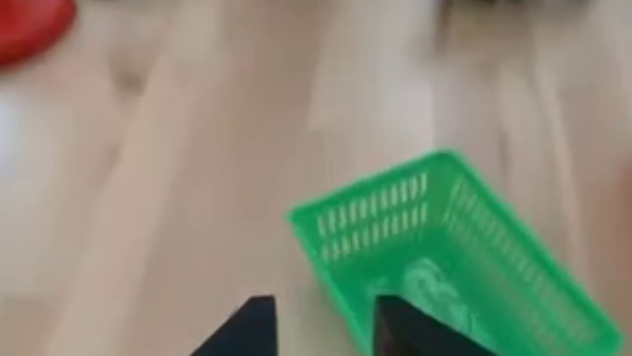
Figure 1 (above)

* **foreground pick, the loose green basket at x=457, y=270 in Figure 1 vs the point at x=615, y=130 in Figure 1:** the loose green basket at x=457, y=270 in Figure 1
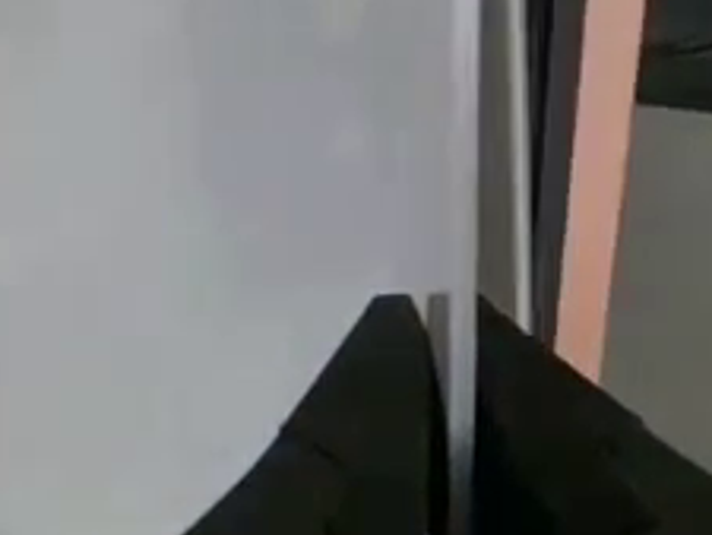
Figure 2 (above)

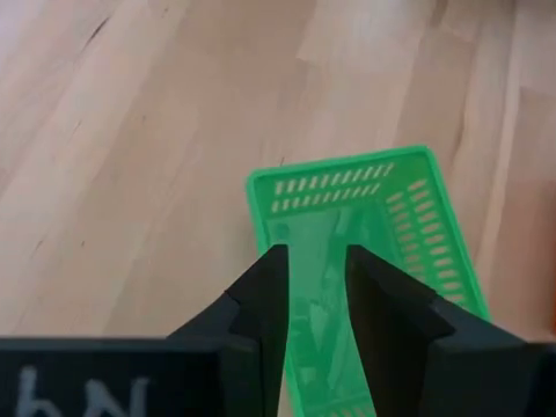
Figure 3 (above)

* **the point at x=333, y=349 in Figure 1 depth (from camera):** 0.366 meters
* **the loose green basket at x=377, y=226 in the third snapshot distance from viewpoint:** 0.260 meters
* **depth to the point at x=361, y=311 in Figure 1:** 0.380 meters
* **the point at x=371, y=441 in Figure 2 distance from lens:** 0.075 meters
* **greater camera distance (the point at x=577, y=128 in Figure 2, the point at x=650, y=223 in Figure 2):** the point at x=650, y=223 in Figure 2
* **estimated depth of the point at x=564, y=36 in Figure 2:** 0.212 meters
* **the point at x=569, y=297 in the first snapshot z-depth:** 0.322 meters
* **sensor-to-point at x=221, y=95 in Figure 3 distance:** 0.273 meters
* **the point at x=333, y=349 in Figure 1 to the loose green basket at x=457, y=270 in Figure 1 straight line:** 0.094 meters
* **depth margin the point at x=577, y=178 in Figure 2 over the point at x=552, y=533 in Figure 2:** 0.164 meters
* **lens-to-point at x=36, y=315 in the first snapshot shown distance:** 0.385 meters
